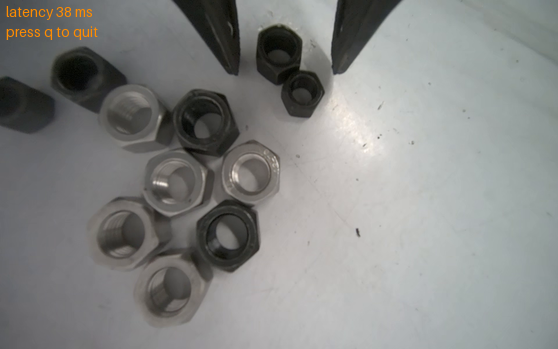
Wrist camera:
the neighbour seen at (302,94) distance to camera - 0.095 meters
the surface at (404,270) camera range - 0.092 meters
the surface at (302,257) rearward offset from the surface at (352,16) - 0.022 meters
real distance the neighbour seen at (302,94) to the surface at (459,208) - 0.094 meters
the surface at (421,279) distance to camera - 0.092 meters
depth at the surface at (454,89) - 0.104 meters
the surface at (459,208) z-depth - 0.098 meters
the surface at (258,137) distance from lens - 0.093 meters
